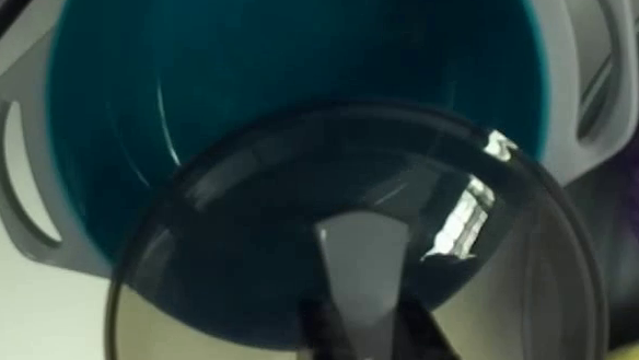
<question>Find which of the point at <601, 255> and the lid located at <208, 230> lies farther from the camera.</question>
<answer>the point at <601, 255></answer>
<question>Along the viewing direction, how far away is the blue pot located at <274, 0>?</question>
<answer>23.4cm</answer>
<question>How far into the scene is the point at <24, 99>, counting from the camera?</question>
<answer>18.2cm</answer>
<question>Is it the point at <123, 332> or the point at <125, 25> that's closer to the camera?</question>
<answer>the point at <123, 332></answer>
<question>Work out whether the point at <23, 143> or the point at <2, 18> is the more distant one.</question>
<answer>the point at <2, 18></answer>
